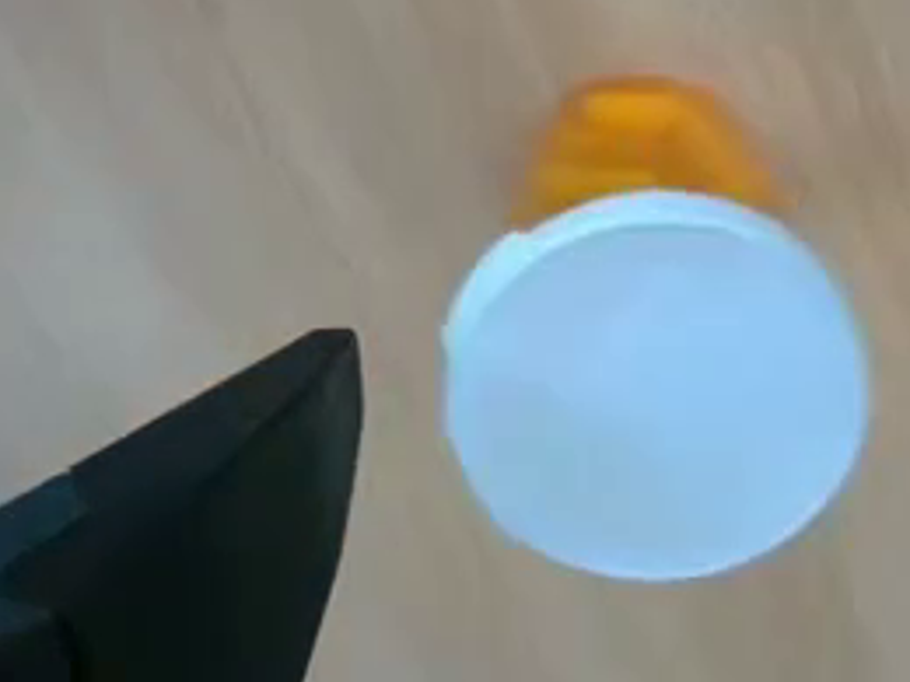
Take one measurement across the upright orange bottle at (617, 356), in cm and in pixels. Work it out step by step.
Actual size ≈ 4.0 cm
Endpoints: (455, 458), (802, 241)
Size in the image = √((802 − 455)² + (458 − 241)²) = 409 px
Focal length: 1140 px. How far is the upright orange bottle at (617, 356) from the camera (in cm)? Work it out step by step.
Depth = focal length × actual size ÷ size in the image = 1140 × 4.0 ÷ 409 = 11.1 cm
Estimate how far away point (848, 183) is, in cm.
18.3
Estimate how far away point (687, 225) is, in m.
0.10
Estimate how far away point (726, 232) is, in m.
0.10
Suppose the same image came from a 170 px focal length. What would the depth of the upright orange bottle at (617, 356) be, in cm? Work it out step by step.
Depth = focal length × actual size ÷ size in the image = 170 × 4.0 ÷ 409 = 1.7 cm
